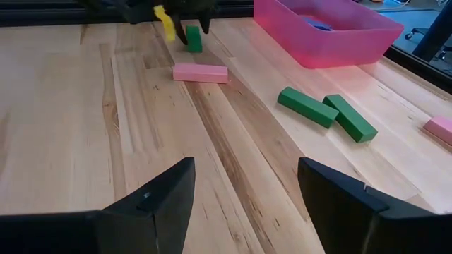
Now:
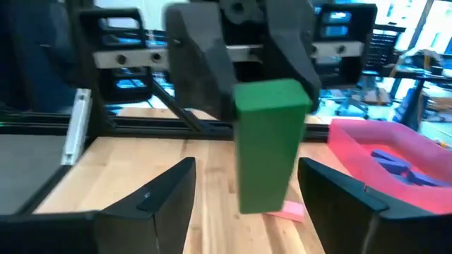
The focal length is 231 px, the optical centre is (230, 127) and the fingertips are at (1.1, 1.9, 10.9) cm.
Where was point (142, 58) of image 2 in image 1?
out of view
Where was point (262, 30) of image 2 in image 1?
out of view
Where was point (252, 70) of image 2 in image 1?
out of view
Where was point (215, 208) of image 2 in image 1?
[131, 84]
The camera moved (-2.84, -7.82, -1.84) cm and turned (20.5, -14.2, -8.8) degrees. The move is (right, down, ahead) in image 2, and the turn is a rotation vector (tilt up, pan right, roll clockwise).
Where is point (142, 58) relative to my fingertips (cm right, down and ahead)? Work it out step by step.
In image 1: out of view, so can't triangulate
Depth by eye ≈ 13.8 cm
Right of the camera = (x − centre x) × depth ÷ focal length = (142 − 230) × 13.8 ÷ 231 = -5.3 cm
Down from the camera = (y − centre y) × depth ÷ focal length = (58 − 127) × 13.8 ÷ 231 = -4.1 cm
From the fingertips = (right, down, depth) − fingertips = (-5.3, -4.1, 13.8) − (1.1, 1.9, 10.9) = (-6.4, -6.0, 2.9) cm
Between the fingers? no
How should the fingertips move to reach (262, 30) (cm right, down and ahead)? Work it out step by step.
In image 1: out of view, so can't triangulate
Depth by eye ≈ 14.3 cm
Right of the camera = (x − centre x) × depth ÷ focal length = (262 − 230) × 14.3 ÷ 231 = 2.0 cm
Down from the camera = (y − centre y) × depth ÷ focal length = (30 − 127) × 14.3 ÷ 231 = -6.0 cm
From the fingertips = (right, down, depth) − fingertips = (2.0, -6.0, 14.3) − (1.1, 1.9, 10.9) = (0.9, -7.9, 3.4) cm
Between the fingers? no
